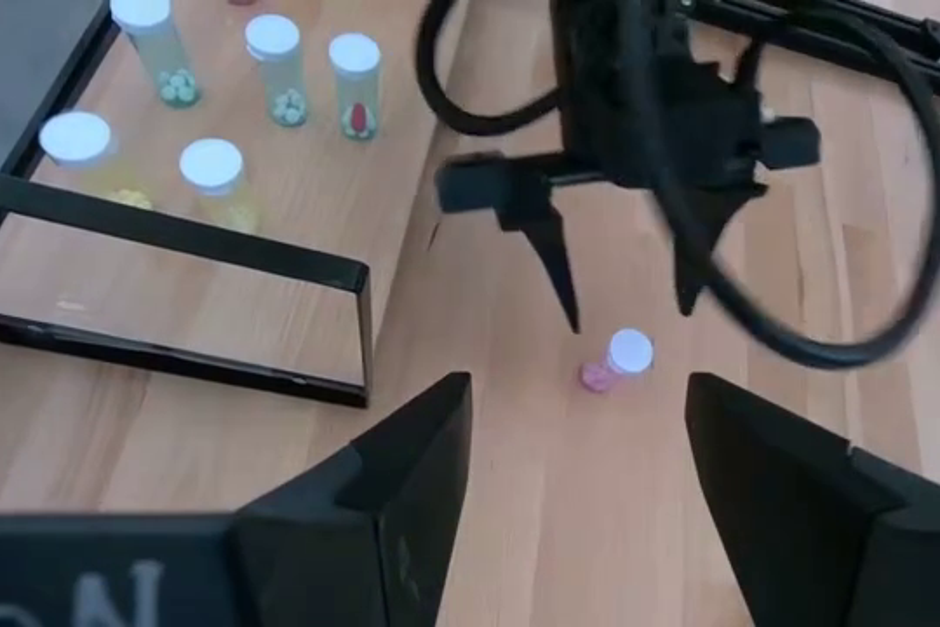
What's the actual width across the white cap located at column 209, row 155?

approximately 3 centimeters

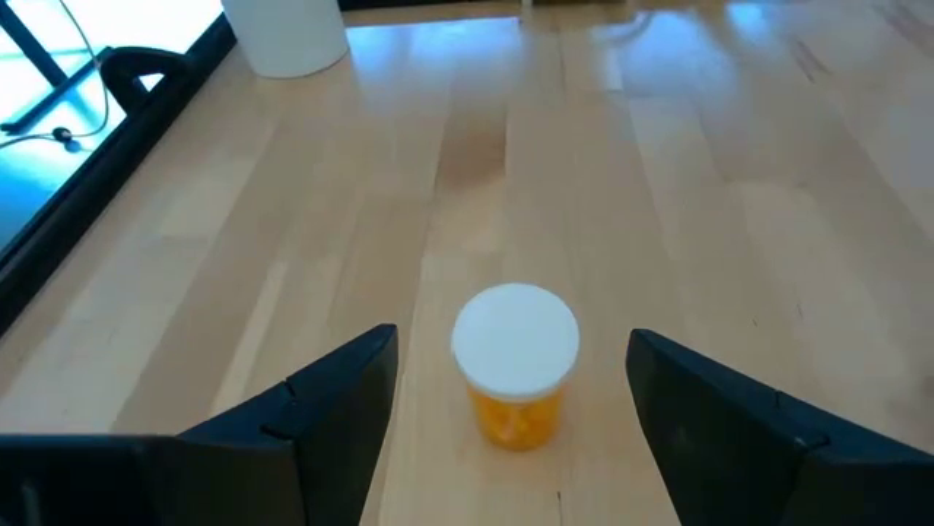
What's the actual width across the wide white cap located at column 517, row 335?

approximately 4 centimeters

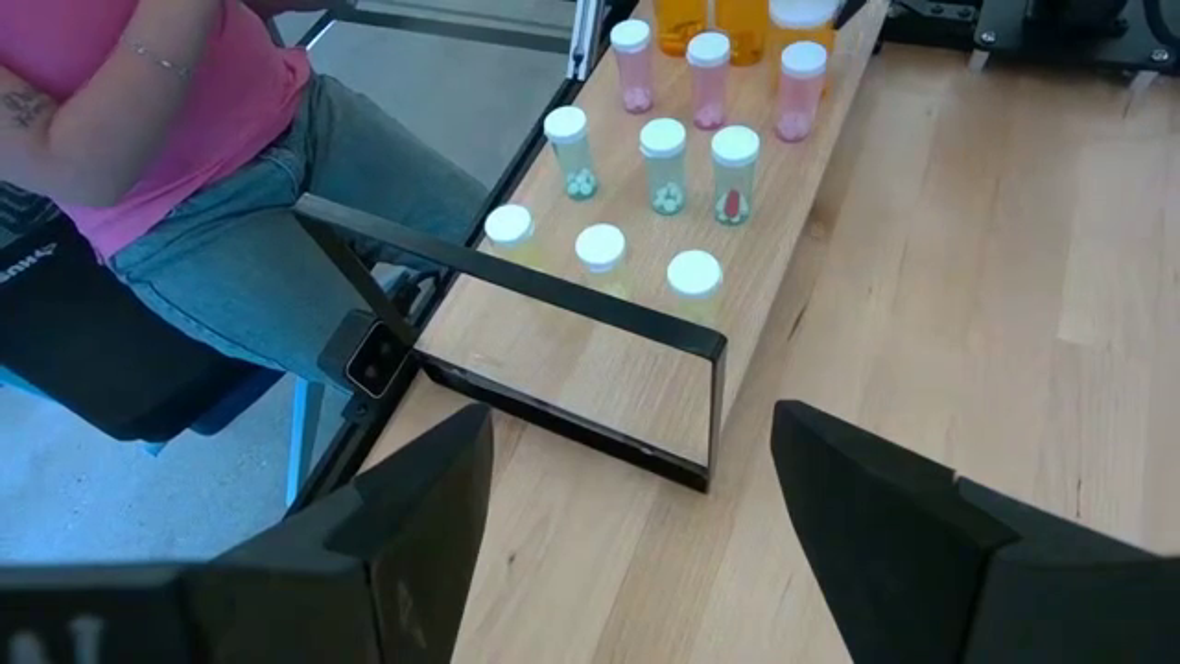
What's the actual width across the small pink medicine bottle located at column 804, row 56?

approximately 3 centimeters

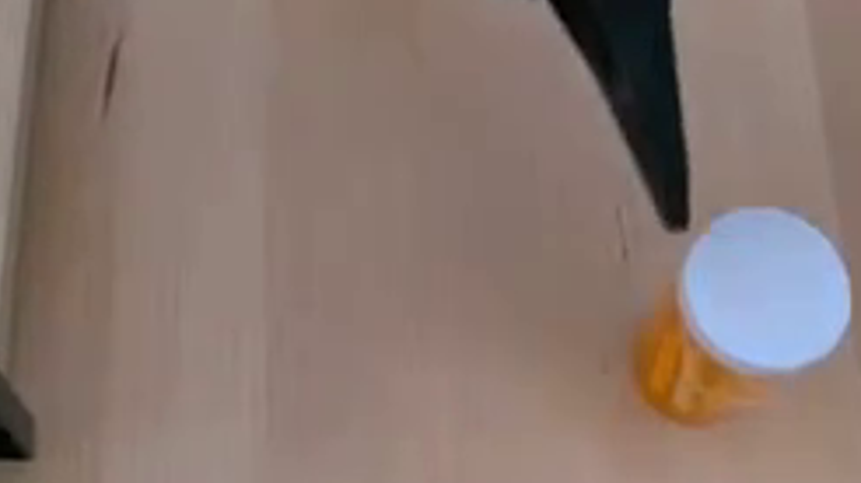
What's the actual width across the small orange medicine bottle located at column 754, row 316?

approximately 4 centimeters

